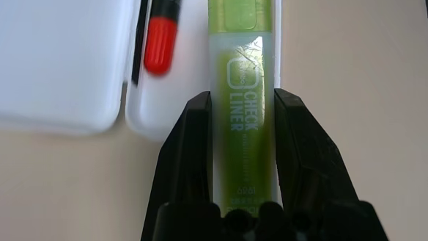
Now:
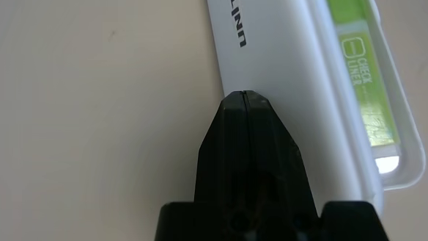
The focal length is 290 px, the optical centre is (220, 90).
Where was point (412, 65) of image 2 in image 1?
[301, 39]
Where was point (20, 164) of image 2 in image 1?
out of view
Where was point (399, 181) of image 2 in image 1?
hidden
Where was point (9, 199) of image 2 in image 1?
out of view
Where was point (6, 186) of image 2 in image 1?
out of view
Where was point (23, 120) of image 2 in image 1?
out of view
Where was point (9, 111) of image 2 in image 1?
out of view
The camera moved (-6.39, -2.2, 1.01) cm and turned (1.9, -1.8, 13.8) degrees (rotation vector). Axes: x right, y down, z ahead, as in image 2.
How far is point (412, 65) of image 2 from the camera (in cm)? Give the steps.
In image 1: (301, 39)
Lens distortion: small
Corrected for the turn = (301, 39) rotated by (-1.9, 1.8, -13.8) degrees = (297, 29)
Parallax in x = 297 - 412 = -115 px
Pixels from centre = 297 - 220 = 77 px
Depth = (focal length * move right - pixels from centre * move ahead) / parallax = (290 * (-6.39) - 77 * 1.01) / (-115) = (-1853.1 - 77.77) / (-115) = -1930.87 / (-115) = 16.8 cm
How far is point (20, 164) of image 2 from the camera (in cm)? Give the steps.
In image 1: out of view, so can't triangulate
Estimated depth ≈ 19.7 cm
